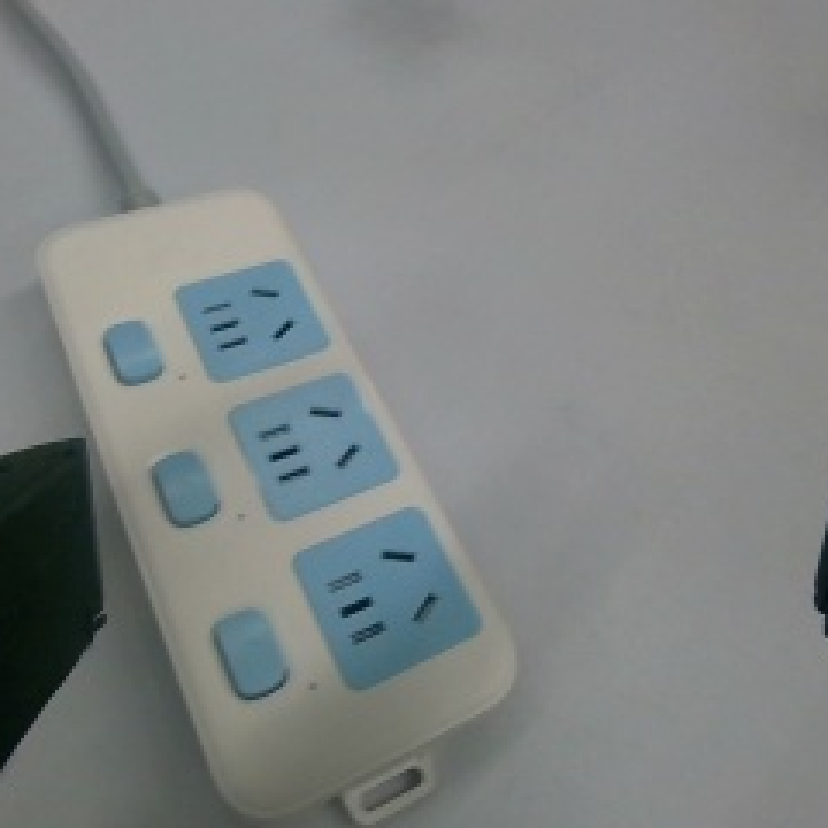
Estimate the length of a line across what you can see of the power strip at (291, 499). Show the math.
Actual span ≈ 7.2 cm
Edge pixels: (134, 555), (411, 458)
Span in pixels = sqrt((411 - 134)^2 + (555 - 458)^2) = 293 px
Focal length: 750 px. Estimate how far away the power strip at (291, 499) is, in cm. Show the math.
Distance from the camera = focal length * actual span / span in pixels = 750 * 7.2 / 293 = 18.4 cm
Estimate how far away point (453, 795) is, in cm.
18.5
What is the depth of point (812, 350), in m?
0.27
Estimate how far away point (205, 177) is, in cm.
27.5
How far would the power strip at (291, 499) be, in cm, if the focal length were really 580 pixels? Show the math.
Distance from the camera = focal length * actual span / span in pixels = 580 * 7.2 / 293 = 14.3 cm
